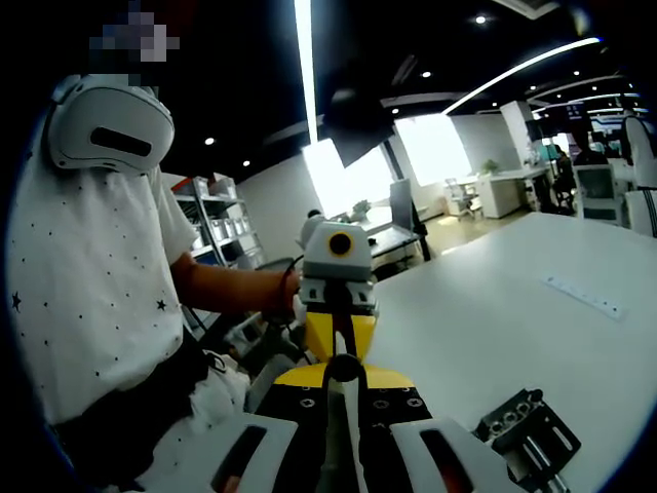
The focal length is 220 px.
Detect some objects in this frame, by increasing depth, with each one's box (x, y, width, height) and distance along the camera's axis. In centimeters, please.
- metal storage shelf: [175, 178, 91, 90], 177.1 cm
- green potted plant: [481, 159, 18, 16], 322.2 cm
- green potted plant: [351, 199, 20, 23], 330.2 cm
- white office desk: [443, 176, 36, 11], 371.6 cm
- office chair: [446, 178, 36, 43], 380.7 cm

